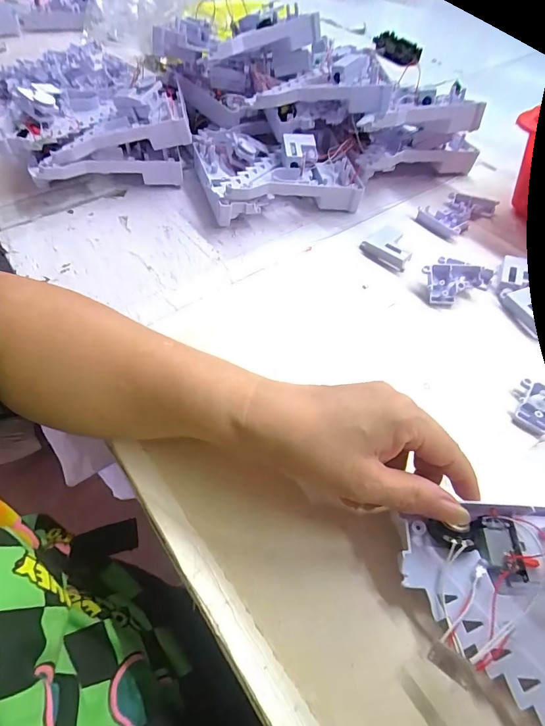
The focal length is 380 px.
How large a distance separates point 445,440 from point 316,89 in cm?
41.7

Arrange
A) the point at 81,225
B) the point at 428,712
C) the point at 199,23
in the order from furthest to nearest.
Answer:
the point at 199,23 → the point at 81,225 → the point at 428,712

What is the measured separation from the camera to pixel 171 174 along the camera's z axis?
432 millimetres

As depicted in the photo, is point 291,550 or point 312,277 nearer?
point 291,550

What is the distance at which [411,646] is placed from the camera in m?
0.19

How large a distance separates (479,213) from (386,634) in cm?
41.7

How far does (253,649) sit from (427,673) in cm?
8.7

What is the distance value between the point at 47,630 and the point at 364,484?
0.17m

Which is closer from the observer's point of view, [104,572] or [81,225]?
[104,572]

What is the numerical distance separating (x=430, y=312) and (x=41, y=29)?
3.303 ft

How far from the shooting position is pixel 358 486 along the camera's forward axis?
0.623ft

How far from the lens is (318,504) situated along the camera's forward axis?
23.6 cm

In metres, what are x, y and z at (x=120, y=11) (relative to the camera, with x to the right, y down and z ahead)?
(-0.313, -0.726, 0.778)

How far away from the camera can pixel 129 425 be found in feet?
0.77

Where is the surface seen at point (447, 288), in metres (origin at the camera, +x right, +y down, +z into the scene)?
(0.159, -0.068, 0.342)

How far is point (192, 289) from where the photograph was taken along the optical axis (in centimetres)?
34.1

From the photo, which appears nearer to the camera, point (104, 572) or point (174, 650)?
point (174, 650)

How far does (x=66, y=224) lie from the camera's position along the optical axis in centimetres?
40.1

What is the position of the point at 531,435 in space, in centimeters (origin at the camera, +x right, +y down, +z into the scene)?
(18.3, 5.2, 26.7)

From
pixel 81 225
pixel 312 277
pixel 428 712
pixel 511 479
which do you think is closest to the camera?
pixel 428 712

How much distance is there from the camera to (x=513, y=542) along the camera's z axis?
0.21 metres

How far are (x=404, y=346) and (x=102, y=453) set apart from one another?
21.97 inches

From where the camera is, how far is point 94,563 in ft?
0.98
